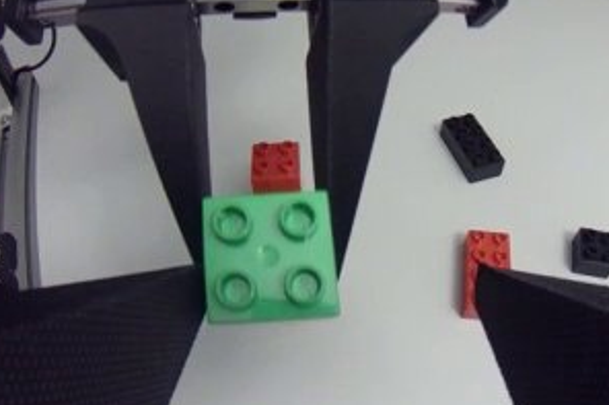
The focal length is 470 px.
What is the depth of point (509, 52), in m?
0.525
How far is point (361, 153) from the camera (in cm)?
12.1
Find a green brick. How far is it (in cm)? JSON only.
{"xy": [268, 239], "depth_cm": 10.4}
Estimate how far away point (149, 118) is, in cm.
10.8
